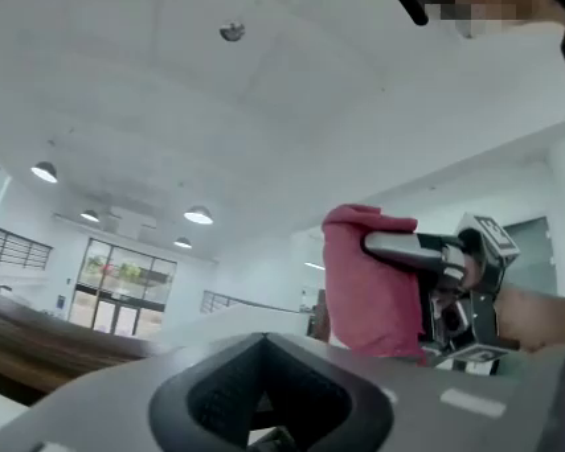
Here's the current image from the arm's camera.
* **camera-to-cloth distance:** 0.2 m
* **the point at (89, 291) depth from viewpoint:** 4.3 m
